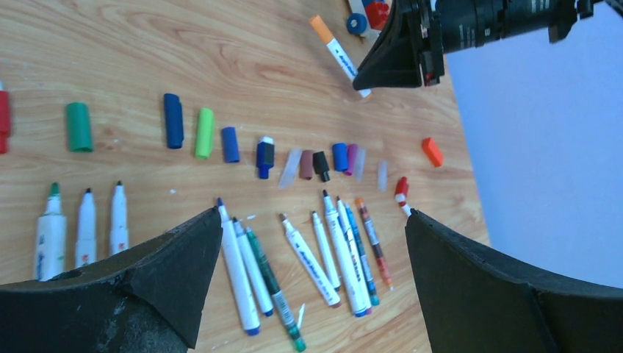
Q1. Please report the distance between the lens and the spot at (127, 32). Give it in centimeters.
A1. It's roughly 23.9 centimeters from the lens.

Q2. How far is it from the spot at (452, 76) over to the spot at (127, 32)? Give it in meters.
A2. 0.745 meters or so.

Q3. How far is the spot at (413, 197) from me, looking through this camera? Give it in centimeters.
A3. It's roughly 48.7 centimeters from the lens.

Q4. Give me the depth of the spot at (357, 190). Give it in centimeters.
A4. It's roughly 39.3 centimeters from the lens.

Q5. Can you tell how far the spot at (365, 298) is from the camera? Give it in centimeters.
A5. It's 34.7 centimeters away.

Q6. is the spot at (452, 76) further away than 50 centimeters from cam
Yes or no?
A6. Yes

